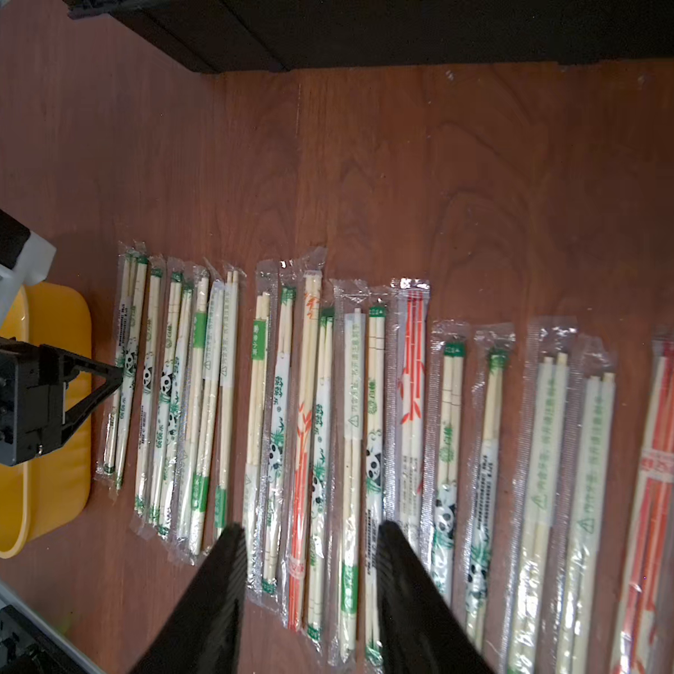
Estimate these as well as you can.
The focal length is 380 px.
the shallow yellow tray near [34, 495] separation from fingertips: 33.2 cm
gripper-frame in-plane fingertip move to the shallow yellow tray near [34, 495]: 23.9 cm to the left; 16.4 cm down
